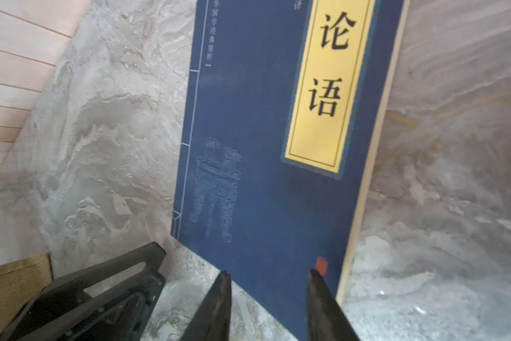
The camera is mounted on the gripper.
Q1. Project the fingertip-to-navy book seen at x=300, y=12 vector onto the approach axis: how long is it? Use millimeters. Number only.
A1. 79

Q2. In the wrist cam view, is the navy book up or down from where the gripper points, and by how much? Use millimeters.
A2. 94 up

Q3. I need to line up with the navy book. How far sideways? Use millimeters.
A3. 15 to the right

